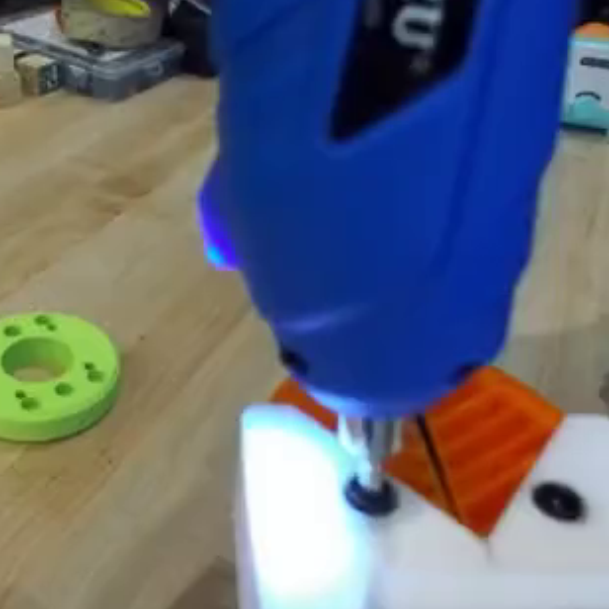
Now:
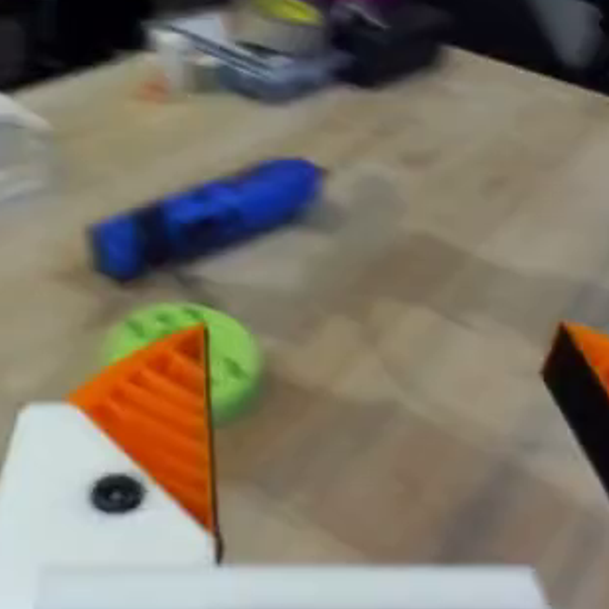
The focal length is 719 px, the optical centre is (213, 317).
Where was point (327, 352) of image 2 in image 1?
[188, 343]
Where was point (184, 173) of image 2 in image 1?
[23, 178]
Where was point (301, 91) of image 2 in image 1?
[140, 85]
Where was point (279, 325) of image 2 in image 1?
[137, 322]
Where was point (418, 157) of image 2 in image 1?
hidden
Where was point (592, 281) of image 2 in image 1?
hidden
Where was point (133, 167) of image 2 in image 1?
out of view
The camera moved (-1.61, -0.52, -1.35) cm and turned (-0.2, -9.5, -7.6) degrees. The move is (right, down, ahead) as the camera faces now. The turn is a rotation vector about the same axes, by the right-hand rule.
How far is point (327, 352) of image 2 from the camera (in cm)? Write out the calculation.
Match in image 1: (188, 343)
Lens distortion: small
Corrected for the turn = (188, 343) rotated by (0.2, 9.5, 7.6) degrees = (304, 345)
Parallax in x = 304 − 327 = -23 px
Pixels from centre = 304 − 213 = 91 px
Depth = (focal length × move right − pixels from centre × move ahead) ÷ parallax = (719 × (-1.61) − 91 × (-1.35)) ÷ (-23) = (-1157.59 − (-122.85)) ÷ (-23) = -1034.74 ÷ (-23) = 45.0 cm
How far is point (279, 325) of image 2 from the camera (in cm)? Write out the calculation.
Match in image 1: (137, 322)
Lens distortion: small
Corrected for the turn = (137, 322) rotated by (0.2, 9.5, 7.6) degrees = (256, 317)
Parallax in x = 256 − 279 = -23 px
Pixels from centre = 256 − 213 = 43 px
Depth = (focal length × move right − pixels from centre × move ahead) ÷ parallax = (719 × (-1.61) − 43 × (-1.35)) ÷ (-23) = (-1157.59 − (-58.05)) ÷ (-23) = -1099.54 ÷ (-23) = 47.8 cm
